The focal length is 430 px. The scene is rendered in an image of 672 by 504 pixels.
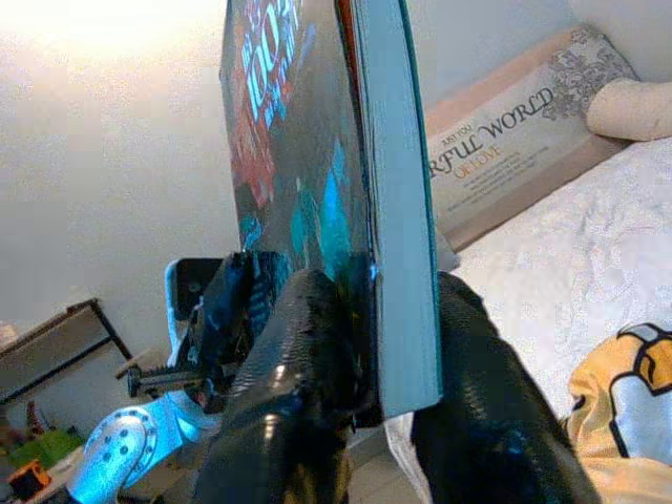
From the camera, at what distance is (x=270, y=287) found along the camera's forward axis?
19.1cm

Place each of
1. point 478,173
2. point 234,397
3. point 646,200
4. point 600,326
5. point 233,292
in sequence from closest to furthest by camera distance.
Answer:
point 234,397 → point 233,292 → point 600,326 → point 646,200 → point 478,173

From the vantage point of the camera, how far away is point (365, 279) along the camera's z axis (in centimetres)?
6.9

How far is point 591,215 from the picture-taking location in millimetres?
1090

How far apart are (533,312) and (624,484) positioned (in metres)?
0.511

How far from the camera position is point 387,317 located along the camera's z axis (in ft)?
0.215

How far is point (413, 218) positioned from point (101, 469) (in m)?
0.323

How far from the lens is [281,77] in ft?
0.451

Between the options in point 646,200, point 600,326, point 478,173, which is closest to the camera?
point 600,326

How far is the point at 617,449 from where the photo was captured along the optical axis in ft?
1.200

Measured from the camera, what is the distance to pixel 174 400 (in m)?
0.276

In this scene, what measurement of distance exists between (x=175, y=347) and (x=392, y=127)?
0.251 meters

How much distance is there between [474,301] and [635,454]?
39.7 centimetres

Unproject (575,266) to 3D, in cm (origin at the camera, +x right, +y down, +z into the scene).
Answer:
(51.1, 3.3, 89.1)

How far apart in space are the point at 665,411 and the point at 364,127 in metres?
0.459

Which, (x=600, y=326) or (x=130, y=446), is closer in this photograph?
(x=130, y=446)

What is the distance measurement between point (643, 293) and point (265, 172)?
0.726 meters

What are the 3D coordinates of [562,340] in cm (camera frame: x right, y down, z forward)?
(37.1, 14.6, 68.7)

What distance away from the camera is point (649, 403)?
390mm

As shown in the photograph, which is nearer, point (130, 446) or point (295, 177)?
point (295, 177)

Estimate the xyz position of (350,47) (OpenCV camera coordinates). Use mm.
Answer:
(3, -36, 76)

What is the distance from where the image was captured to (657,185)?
1.025 meters

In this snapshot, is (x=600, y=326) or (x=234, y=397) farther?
(x=600, y=326)
